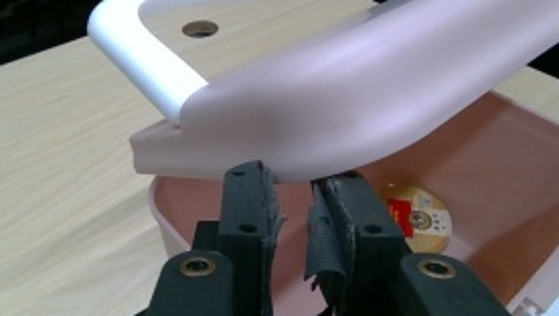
(1) Estimate how far the spot at pixel (215, 195) lies from the spot at pixel (61, 19) in the physical scene.
[A] 183.3 centimetres
[B] 121.9 centimetres
Solution: [B] 121.9 centimetres
(2) Can you tell if the spot at pixel (231, 213) is closer to the camera than the spot at pixel (432, 221)?
[A] Yes
[B] No
Solution: [A] Yes
(3) What's the depth of the spot at pixel (495, 256) in this frame?
[A] 33.1 centimetres
[B] 16.0 centimetres
[C] 68.3 centimetres
Solution: [A] 33.1 centimetres
(4) Given the spot at pixel (61, 19) and the spot at pixel (302, 294), return the one closer to the camera.
[A] the spot at pixel (61, 19)
[B] the spot at pixel (302, 294)
Solution: [B] the spot at pixel (302, 294)
